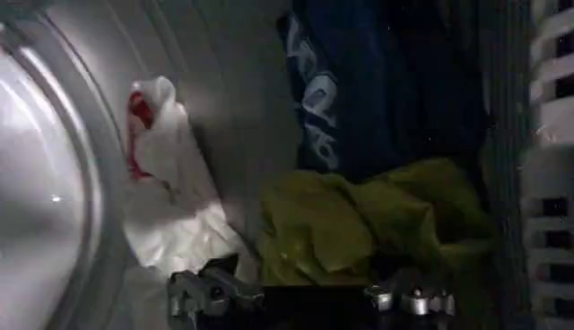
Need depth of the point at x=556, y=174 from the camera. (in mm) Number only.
105
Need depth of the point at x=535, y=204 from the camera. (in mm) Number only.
112
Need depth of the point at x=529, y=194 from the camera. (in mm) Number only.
113
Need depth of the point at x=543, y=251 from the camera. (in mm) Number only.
110
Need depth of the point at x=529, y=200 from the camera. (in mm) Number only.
114
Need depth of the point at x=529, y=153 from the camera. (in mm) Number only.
110
